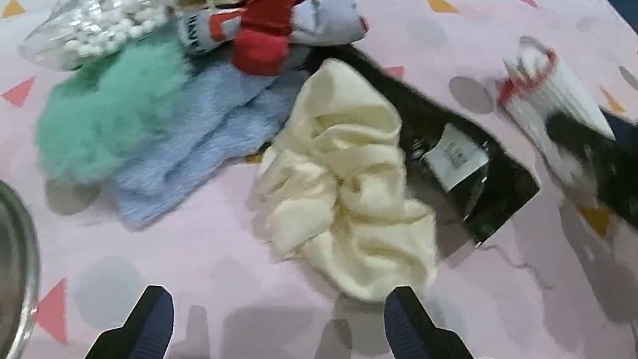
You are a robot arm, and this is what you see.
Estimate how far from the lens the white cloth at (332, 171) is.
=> roughly 14.7 centimetres
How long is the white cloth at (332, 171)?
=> roughly 8.9 centimetres
